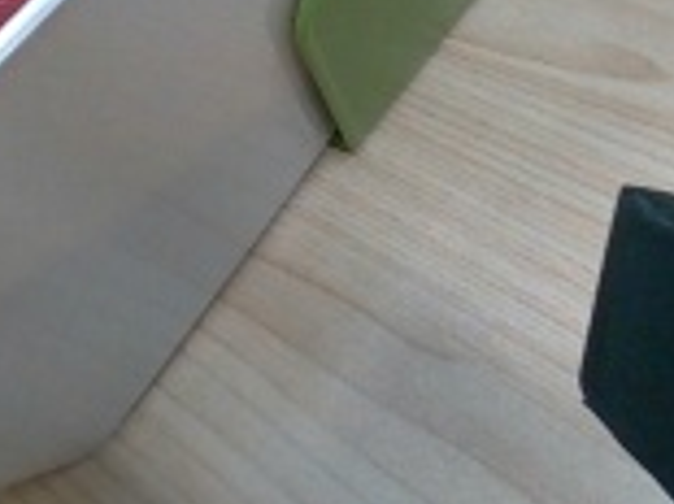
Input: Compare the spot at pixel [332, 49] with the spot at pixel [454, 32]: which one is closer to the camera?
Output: The spot at pixel [332, 49], by the look of it.
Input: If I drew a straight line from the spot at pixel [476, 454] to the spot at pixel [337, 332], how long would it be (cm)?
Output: My estimate is 3.5 cm.
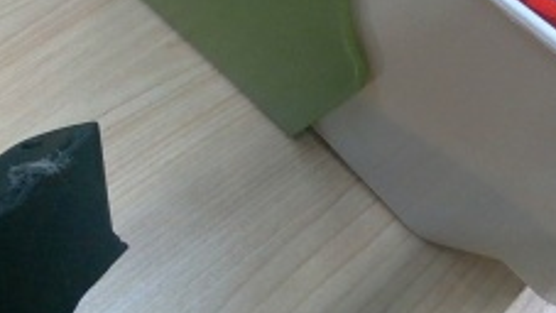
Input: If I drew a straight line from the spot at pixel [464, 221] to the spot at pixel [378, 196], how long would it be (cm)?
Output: My estimate is 5.6 cm.
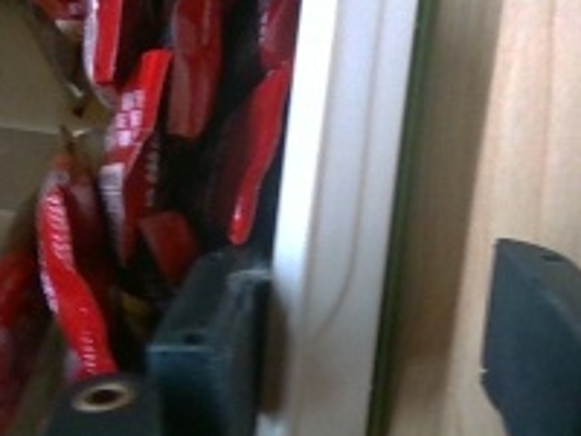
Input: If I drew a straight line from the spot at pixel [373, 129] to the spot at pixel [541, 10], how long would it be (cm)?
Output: My estimate is 6.3 cm.
